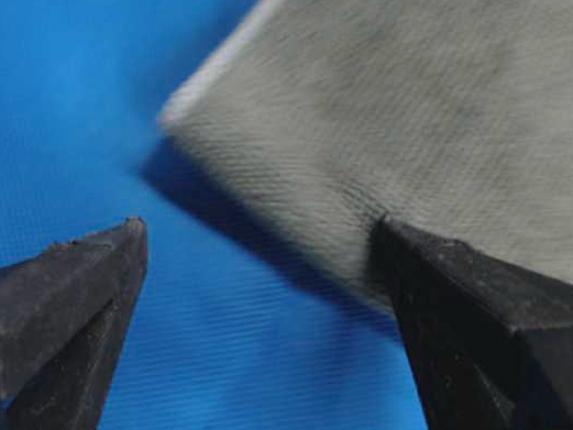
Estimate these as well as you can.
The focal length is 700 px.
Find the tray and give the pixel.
No tray in this image.
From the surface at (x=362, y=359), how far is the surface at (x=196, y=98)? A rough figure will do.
Approximately 0.07 metres.
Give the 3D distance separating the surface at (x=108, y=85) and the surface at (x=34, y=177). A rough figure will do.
Approximately 0.03 metres.
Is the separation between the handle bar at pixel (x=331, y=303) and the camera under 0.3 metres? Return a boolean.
Not in the image.
